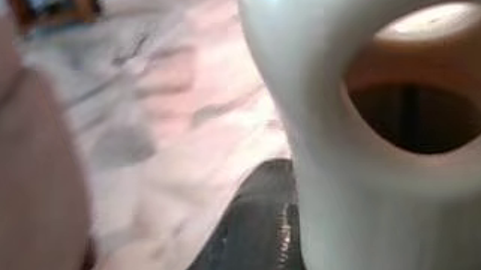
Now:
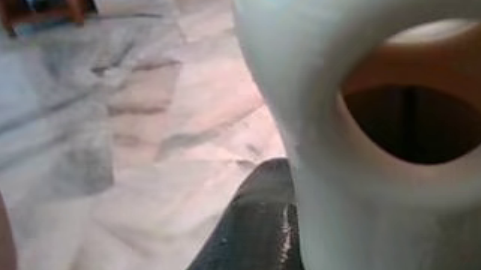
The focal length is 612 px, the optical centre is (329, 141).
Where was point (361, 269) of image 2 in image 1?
on the gripper
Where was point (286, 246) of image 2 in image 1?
on the gripper
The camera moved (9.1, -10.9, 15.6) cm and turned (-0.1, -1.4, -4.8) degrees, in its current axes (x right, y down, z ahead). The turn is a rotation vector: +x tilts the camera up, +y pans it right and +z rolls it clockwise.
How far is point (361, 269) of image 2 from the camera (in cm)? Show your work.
Match in image 1: it moves with the camera, so can't triangulate
Estimated depth ≈ 6.1 cm
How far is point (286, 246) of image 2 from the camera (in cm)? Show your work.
Match in image 1: it moves with the camera, so can't triangulate
Estimated depth ≈ 6.8 cm
